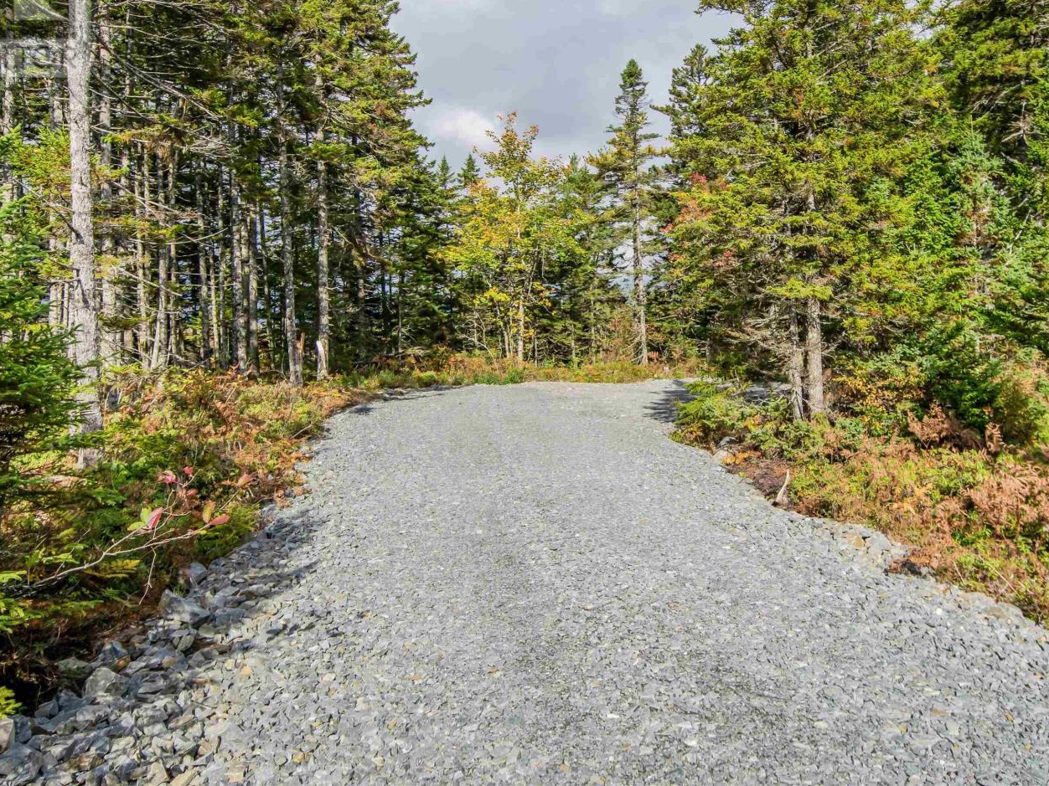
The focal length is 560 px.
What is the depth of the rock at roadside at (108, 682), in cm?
391.0
